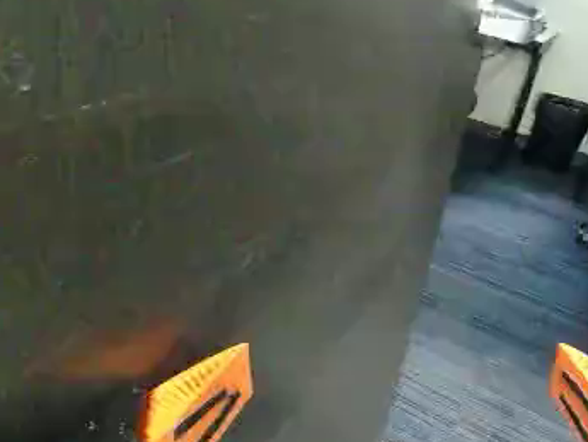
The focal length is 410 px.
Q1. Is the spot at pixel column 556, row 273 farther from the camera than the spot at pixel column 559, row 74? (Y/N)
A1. N.

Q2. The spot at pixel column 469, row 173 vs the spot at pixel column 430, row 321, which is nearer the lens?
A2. The spot at pixel column 430, row 321.

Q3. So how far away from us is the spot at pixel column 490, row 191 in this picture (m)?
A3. 2.11 metres.

